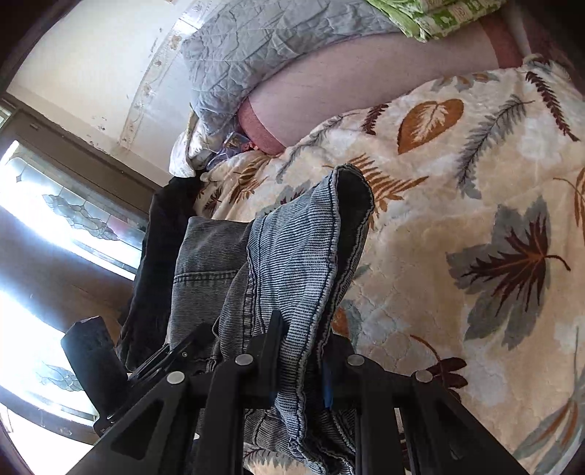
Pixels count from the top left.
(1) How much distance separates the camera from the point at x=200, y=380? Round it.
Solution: About 0.07 m from the camera.
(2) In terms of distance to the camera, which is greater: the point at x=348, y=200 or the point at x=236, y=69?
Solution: The point at x=236, y=69, I'd say.
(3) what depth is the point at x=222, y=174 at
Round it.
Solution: It's roughly 0.65 m from the lens.
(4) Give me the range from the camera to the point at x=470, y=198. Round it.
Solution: It's about 0.19 m away.
